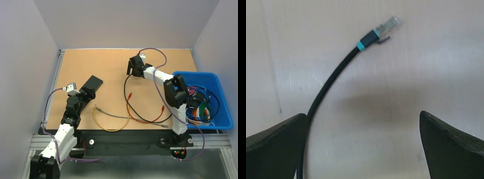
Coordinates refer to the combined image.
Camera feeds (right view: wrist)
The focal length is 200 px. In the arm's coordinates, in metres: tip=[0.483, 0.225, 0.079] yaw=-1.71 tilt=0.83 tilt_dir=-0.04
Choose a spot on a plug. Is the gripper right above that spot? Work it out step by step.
Plug: at (386, 25)
Where the gripper would land: (370, 108)
Offset right in the picture ~ 0.017 m
Offset up in the picture ~ 0.080 m
Picture right, in the arm's axes = (cos(yaw), sin(yaw)) = (cos(-1.71), sin(-1.71)) = (-0.139, -0.990)
Picture up, in the arm's axes = (-sin(yaw), cos(yaw)) = (0.990, -0.139)
Move = offset right * picture right + offset up * picture up = 0.017 * (-0.139, -0.990) + 0.080 * (0.990, -0.139) = (0.077, -0.028) m
Goal = tip + move = (0.483, 0.225) + (0.077, -0.028) = (0.560, 0.197) m
Distance to move = sqrt(0.077**2 + (-0.028)**2) = 0.082 m
Lined up (within 0.02 m)? 0.082 >= 0.02, so no
